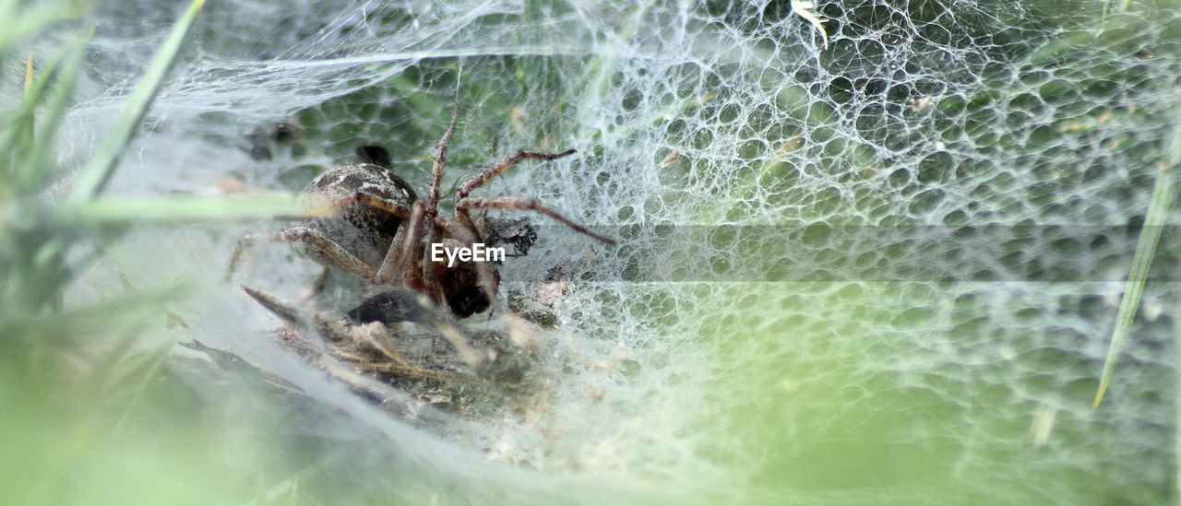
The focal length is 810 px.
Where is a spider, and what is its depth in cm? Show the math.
Position in the image: (410, 228)
Endpoints: (244, 239), (612, 241)
Size in pixels = √((612 - 244)² + (241 - 239)²) = 368 px
Real size ≈ 3.3 cm
Depth = focal length × real size / size in pixels = 810 × 3.3 / 368 = 7.3 cm
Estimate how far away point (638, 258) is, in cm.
7.6
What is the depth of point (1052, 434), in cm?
6.5
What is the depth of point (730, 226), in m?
0.074
